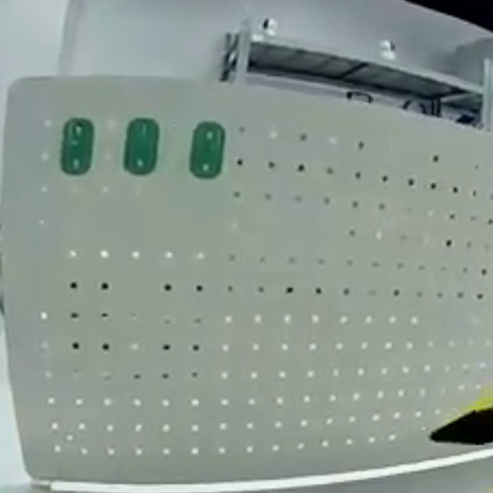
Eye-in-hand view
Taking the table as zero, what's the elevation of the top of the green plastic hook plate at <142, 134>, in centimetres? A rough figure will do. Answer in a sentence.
It reaches 33 cm.
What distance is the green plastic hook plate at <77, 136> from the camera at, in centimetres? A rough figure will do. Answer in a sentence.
That's 32 cm.
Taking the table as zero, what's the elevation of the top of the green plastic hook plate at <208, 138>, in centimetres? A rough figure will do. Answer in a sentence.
It reaches 33 cm.
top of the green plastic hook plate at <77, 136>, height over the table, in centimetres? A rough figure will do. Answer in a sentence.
It reaches 33 cm.
